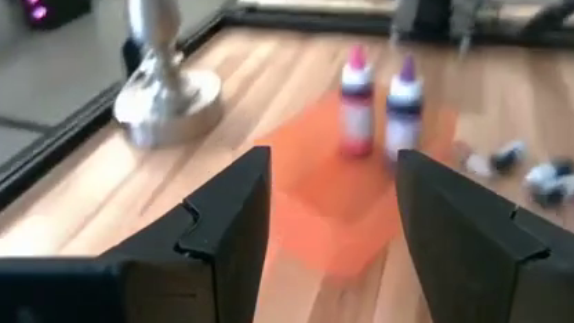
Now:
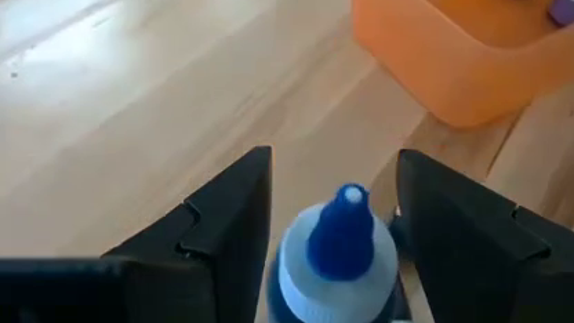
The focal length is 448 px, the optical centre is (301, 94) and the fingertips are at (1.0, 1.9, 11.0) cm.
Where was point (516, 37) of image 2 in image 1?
[368, 198]
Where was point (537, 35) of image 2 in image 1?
[382, 184]
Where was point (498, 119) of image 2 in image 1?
[372, 261]
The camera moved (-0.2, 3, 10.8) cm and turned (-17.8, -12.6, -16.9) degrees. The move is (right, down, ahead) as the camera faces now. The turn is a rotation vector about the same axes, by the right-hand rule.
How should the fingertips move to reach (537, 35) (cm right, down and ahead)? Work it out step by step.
Match in image 1: (382, 184)
Lens distortion: small
Corrected for the turn = (382, 184) rotated by (17.8, 12.6, 16.9) degrees = (475, 82)
Disparity in x = 475 - 537 = -62 px
Pixels from centre = 475 - 301 = 174 px
Depth = (focal length * move right - pixels from centre * move ahead) / disparity = (448 * (-0.2) - 174 * 10.8) / (-62) = (-89.6 - 1879.2) / (-62) = -1968.8 / (-62) = 31.8 cm
Right of the camera = (x - centre x) * depth / focal length = (537 - 301) * 31.8 / 448 = 16.8 cm
Down from the camera = (y - centre y) * depth / focal length = (35 - 94) * 31.8 / 448 = -4.2 cm
Offset = (right, down, depth) - fingertips = (16.8, -4.2, 31.8) - (1.0, 1.9, 11.0) = (15.8, -6.1, 20.8) cm
If I closed now, would that point be between the fingertips? no
